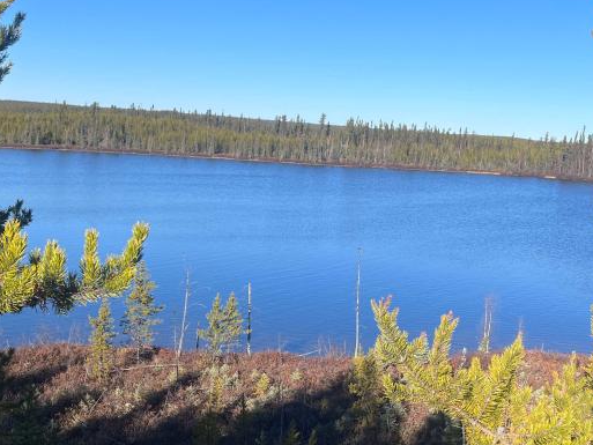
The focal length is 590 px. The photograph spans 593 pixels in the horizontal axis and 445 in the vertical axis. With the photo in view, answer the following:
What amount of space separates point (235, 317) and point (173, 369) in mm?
2612

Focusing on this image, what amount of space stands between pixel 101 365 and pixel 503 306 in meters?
18.5

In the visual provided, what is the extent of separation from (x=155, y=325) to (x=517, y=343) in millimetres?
19939

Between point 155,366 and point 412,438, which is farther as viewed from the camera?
point 155,366

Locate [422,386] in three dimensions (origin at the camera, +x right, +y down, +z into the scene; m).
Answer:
(0.66, 0.86, 3.05)

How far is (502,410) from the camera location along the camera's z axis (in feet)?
9.78

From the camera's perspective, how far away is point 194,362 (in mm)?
14971

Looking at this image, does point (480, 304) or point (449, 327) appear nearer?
point (449, 327)

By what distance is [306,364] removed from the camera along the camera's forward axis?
15.5 meters

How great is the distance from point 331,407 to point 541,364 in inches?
269

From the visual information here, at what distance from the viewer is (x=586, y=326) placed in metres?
23.7

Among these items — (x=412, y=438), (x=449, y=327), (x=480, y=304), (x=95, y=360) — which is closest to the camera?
(x=449, y=327)

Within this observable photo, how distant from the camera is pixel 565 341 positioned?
71.2 ft

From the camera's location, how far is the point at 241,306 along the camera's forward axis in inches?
932

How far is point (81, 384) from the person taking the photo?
12.5m

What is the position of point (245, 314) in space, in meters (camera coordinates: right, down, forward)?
(-1.88, 3.54, 22.90)

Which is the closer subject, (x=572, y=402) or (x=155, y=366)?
(x=572, y=402)

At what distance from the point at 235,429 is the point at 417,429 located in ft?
10.2

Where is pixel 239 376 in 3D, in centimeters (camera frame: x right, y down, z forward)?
(-123, 345, 1347)

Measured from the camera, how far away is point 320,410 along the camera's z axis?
36.5 ft

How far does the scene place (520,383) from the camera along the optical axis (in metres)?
12.8

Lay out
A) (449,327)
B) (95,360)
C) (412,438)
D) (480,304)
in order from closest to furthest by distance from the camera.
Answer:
(449,327) → (412,438) → (95,360) → (480,304)

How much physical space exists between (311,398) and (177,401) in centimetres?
264
